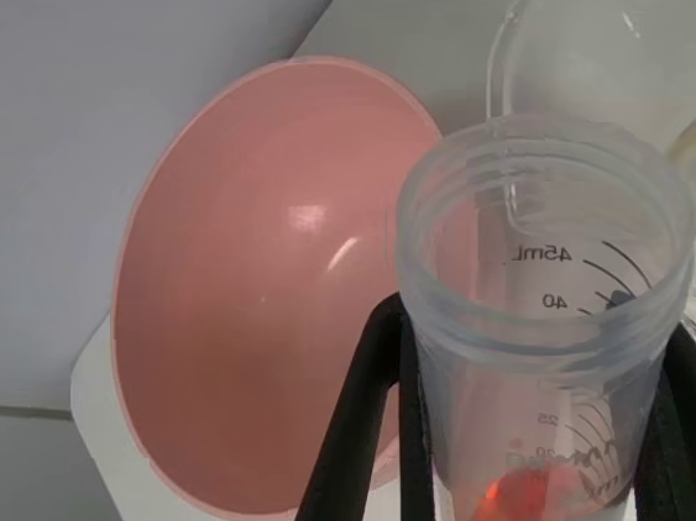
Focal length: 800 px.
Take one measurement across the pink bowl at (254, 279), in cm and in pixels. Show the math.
Real span ≈ 14.9 cm
Edges: (162, 477), (349, 60)
Span in pixels = √((349 - 162)² + (477 - 60)²) = 457 px
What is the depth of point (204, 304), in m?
0.311
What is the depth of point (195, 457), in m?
0.277
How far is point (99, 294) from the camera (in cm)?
39.6
